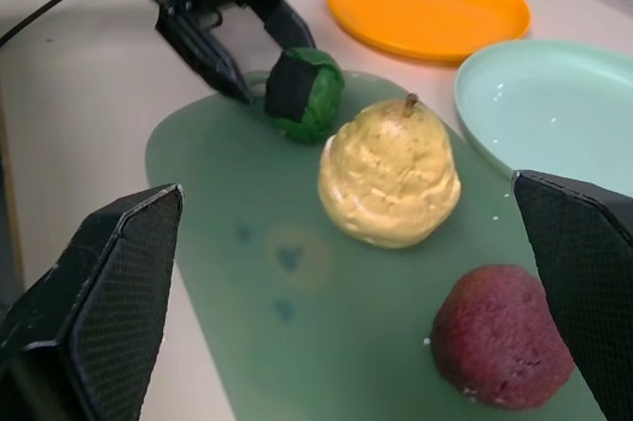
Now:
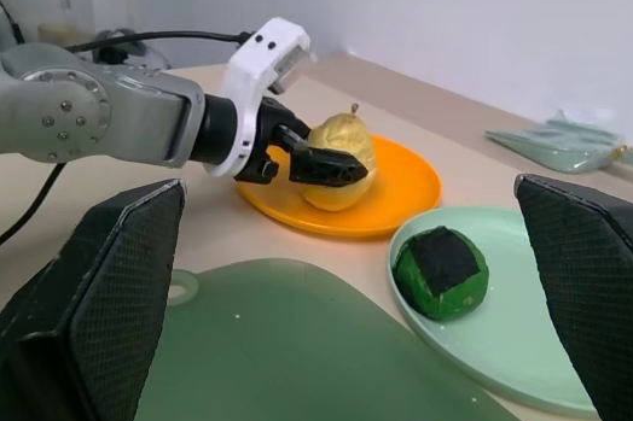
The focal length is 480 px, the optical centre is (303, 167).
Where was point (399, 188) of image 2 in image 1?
[485, 20]
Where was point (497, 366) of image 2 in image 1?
hidden
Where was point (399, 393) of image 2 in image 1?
hidden
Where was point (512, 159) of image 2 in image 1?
[623, 4]
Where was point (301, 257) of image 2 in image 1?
[374, 71]
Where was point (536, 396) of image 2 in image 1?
hidden
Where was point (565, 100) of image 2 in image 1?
out of view
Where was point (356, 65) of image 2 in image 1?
out of view
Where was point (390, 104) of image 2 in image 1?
out of view
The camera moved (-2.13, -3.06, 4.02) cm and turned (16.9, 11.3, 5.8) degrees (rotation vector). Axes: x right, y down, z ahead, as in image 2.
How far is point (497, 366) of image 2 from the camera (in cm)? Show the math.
Match in image 1: hidden, so can't triangulate
Depth by eye ≈ 28.1 cm
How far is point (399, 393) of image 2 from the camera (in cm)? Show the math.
Match in image 1: hidden, so can't triangulate
Depth by eye ≈ 26.3 cm
